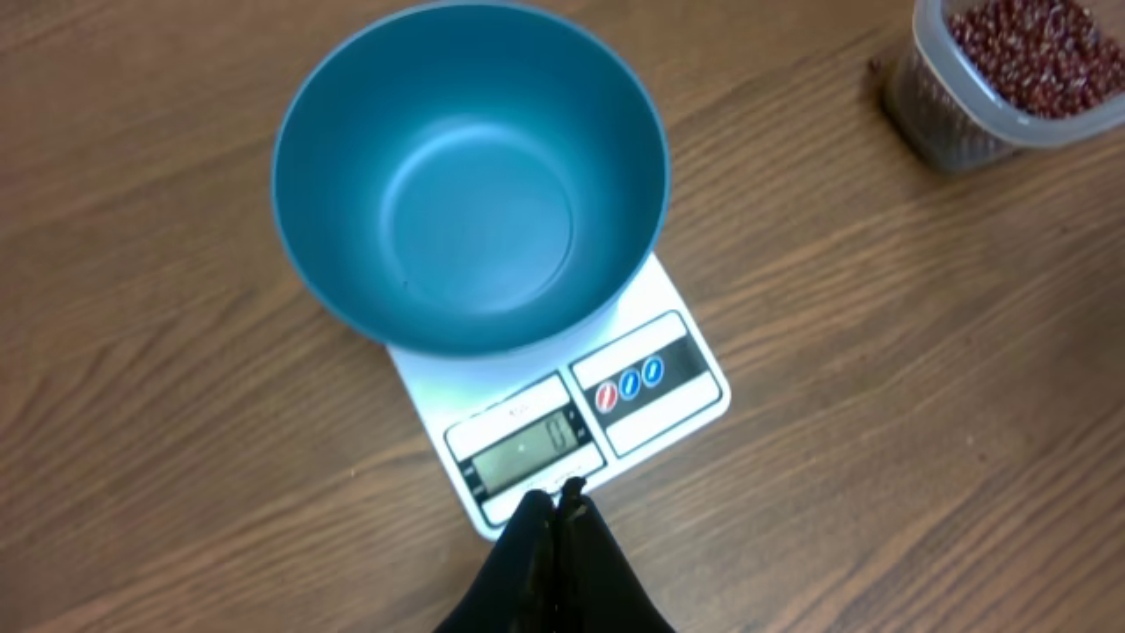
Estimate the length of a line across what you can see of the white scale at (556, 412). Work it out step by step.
Actual span ≈ 15.0 cm
Edge pixels: (435, 447), (691, 317)
Span in pixels = √((691 − 435)² + (447 − 317)²) = 287 px
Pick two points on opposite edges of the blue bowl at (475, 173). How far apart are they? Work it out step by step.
Actual span ≈ 16.4 cm
Edge pixels: (273, 179), (668, 179)
Span in pixels = 668 − 273 = 395 px
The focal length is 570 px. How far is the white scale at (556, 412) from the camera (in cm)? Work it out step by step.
Depth = focal length × actual span / span in pixels = 570 × 15.0 / 287 = 29.8 cm
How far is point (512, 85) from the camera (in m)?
0.293
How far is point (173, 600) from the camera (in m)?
0.281
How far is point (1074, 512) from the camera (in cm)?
31.5
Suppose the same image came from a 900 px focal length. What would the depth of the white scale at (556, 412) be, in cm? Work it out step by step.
Depth = focal length × actual span / span in pixels = 900 × 15.0 / 287 = 47.0 cm
